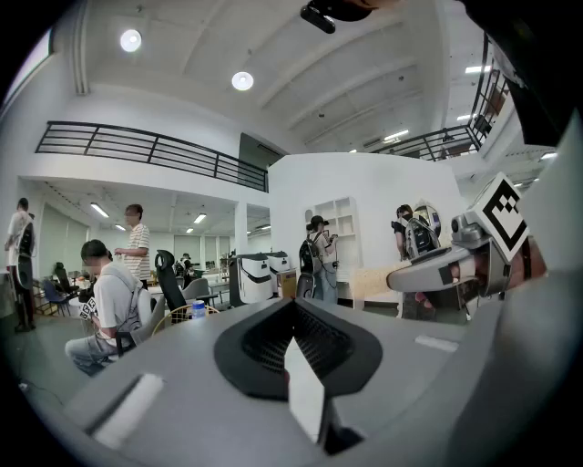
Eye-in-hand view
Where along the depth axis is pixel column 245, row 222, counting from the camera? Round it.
324 centimeters
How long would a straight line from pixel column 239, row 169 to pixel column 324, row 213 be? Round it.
281 centimeters
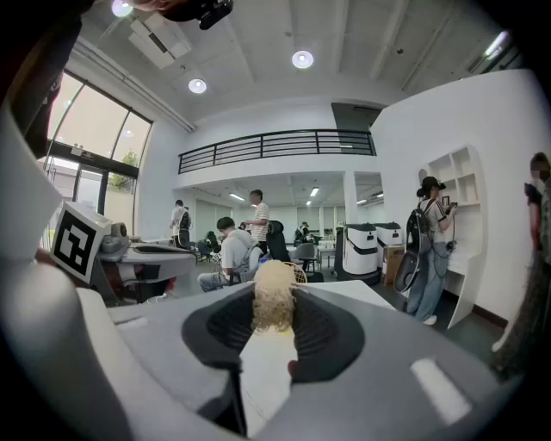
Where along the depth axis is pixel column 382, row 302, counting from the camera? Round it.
42 centimeters
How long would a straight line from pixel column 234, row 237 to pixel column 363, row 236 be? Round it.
192 centimeters
